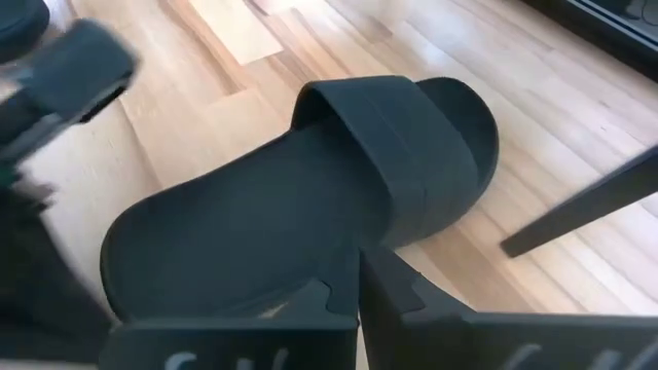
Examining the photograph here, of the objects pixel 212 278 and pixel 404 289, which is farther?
pixel 212 278

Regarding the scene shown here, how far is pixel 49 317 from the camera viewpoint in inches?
4.75

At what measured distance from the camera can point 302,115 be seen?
0.19 meters

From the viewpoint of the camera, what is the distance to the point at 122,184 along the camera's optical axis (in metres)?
0.21

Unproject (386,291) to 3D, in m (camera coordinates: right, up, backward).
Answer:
(0.012, -0.022, -0.068)

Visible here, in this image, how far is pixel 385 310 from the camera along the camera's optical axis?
6.9cm

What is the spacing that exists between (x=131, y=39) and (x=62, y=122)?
22.1 centimetres

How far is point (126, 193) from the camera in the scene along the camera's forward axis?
0.669 ft

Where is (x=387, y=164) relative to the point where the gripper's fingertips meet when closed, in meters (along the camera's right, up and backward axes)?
(0.018, 0.029, -0.047)

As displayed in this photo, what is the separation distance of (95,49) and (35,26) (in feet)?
0.78

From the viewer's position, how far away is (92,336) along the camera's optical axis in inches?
5.14

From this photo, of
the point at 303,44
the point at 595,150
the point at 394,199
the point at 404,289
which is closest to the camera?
the point at 404,289

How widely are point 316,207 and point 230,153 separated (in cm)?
8.2

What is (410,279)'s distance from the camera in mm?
72

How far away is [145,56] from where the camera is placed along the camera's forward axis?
272 mm

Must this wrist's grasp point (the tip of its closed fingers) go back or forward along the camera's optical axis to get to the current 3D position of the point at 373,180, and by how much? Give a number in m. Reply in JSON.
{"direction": "forward", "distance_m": 0.069}

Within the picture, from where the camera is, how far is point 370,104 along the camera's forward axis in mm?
171

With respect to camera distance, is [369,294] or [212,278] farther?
[212,278]

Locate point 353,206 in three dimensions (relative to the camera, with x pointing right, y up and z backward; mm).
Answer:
(14, -10, -174)

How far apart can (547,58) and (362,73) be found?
172mm

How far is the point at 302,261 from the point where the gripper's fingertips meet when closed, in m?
0.06

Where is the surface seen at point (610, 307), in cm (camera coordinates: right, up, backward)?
(15.6, -6.7, -18.0)

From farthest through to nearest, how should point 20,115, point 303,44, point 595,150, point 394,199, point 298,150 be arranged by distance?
point 303,44, point 595,150, point 298,150, point 394,199, point 20,115

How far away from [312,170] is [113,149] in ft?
0.46

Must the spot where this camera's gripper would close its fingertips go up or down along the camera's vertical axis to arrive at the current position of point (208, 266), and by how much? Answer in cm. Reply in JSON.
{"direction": "down", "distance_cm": 2.1}

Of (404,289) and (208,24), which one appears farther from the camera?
(208,24)
